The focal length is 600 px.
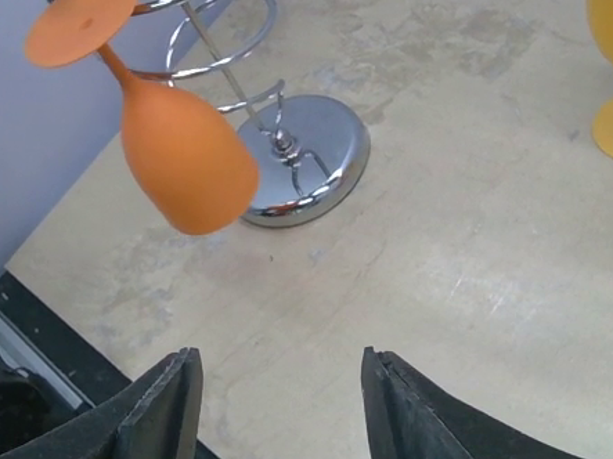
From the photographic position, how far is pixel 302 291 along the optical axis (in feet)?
1.668

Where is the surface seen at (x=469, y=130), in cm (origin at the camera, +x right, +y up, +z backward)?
(14.3, 8.7, -53.3)

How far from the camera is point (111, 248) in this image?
0.621 m

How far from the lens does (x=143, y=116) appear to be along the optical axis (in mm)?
374

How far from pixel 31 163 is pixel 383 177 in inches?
16.35

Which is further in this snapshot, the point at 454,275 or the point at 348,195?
the point at 348,195

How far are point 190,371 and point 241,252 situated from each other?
1.395ft

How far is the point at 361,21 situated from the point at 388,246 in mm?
293

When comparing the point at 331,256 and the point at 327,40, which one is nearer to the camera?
the point at 331,256

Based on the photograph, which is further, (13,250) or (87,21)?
(13,250)

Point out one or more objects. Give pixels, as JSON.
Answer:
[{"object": "wine glass rack", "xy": [318, 155]}]

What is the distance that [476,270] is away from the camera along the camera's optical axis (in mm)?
462

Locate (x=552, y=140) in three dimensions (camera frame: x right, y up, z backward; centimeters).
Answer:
(20.1, 7.3, -49.8)

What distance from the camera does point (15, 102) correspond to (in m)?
0.651

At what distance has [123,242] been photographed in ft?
2.032

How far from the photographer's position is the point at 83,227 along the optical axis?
0.655 m

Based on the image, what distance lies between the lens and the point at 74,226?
0.663 m

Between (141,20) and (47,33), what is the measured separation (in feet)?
1.335
